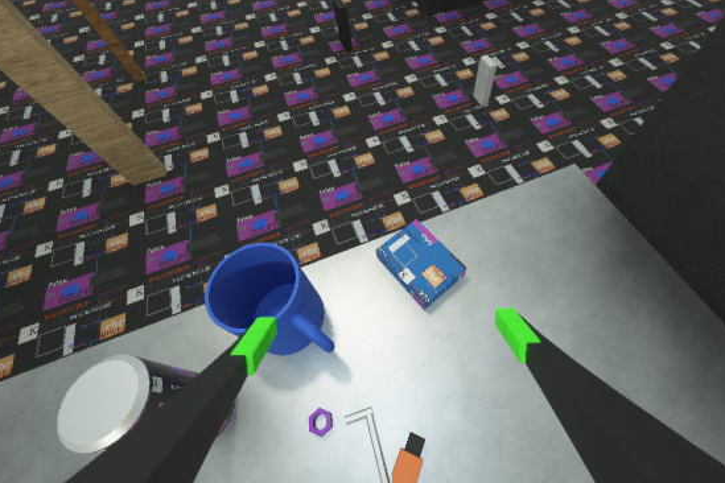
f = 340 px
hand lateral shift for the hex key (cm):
left 0.8
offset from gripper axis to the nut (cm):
left 6.4; down 17.2
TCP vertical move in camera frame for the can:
down
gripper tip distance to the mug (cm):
28.1
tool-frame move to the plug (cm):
right 1.9; down 18.8; forward 11.5
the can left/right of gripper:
left
